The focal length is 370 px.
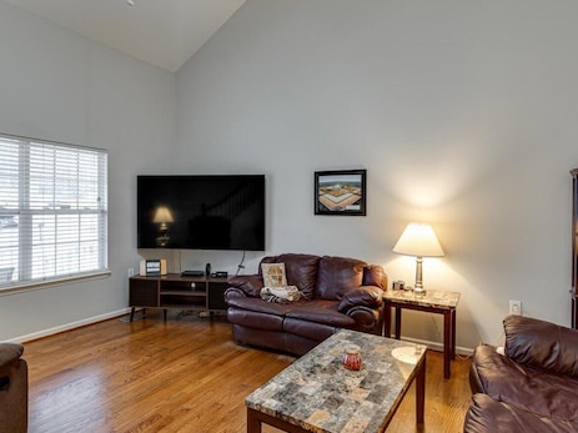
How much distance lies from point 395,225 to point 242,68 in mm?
2841

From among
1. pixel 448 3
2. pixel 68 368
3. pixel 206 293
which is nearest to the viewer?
pixel 68 368

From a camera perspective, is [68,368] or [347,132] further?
[347,132]

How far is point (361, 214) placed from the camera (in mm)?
4136

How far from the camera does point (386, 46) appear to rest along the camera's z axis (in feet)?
13.0

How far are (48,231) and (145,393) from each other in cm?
230

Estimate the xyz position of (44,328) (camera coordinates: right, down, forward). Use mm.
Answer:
(-2618, 1198, 3801)

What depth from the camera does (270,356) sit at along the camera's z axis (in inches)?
139

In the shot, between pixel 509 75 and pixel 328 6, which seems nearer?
pixel 509 75

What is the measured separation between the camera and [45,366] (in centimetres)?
313

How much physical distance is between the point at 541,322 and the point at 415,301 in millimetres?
1057

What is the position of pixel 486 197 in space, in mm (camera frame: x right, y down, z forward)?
(1860, -182, 3575)

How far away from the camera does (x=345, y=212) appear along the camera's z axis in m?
4.22

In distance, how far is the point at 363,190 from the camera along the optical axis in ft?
13.5

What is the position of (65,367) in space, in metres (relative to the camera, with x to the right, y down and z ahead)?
(-1.95, 1.31, 3.12)

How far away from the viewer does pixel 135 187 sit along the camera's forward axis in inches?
189

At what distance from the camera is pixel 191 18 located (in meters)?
4.59

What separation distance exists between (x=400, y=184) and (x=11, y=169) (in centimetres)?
401

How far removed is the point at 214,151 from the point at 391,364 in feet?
12.3

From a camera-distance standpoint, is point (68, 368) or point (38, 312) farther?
point (38, 312)

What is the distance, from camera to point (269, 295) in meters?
3.80

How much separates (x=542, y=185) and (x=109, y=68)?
4.87m

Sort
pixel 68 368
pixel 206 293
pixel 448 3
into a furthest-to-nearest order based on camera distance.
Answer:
1. pixel 206 293
2. pixel 448 3
3. pixel 68 368
